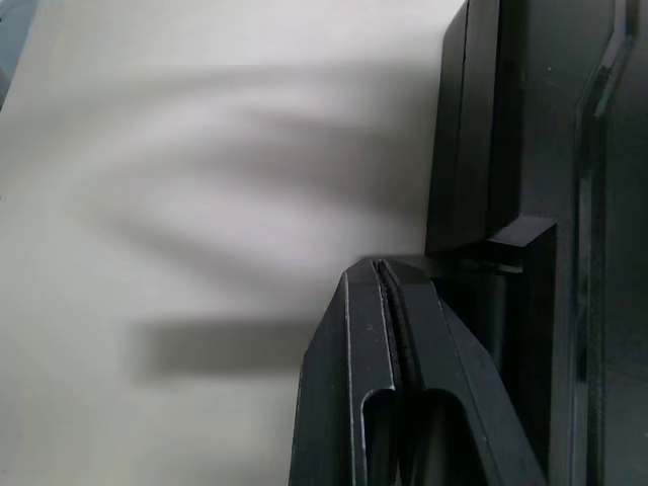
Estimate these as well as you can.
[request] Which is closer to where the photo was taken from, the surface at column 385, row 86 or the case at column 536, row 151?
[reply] The case at column 536, row 151 is nearer.
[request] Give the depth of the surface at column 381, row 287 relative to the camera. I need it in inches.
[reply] Maybe 3.0 inches.
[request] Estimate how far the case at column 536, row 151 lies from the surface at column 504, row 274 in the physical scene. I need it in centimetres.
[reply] 2.3 centimetres
